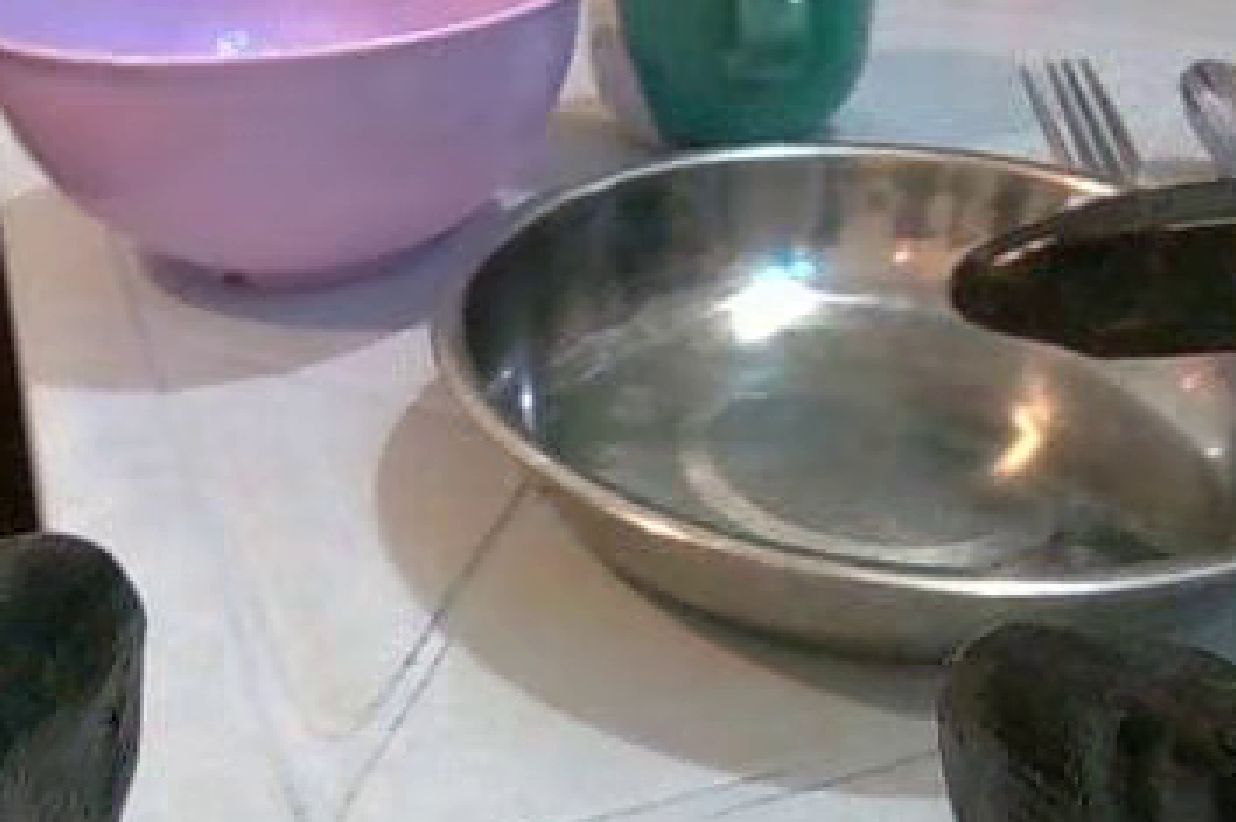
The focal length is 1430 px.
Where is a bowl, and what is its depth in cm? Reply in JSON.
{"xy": [288, 96], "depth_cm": 27.7}
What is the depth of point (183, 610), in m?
0.24
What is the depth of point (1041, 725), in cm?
9.1
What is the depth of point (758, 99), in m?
0.36
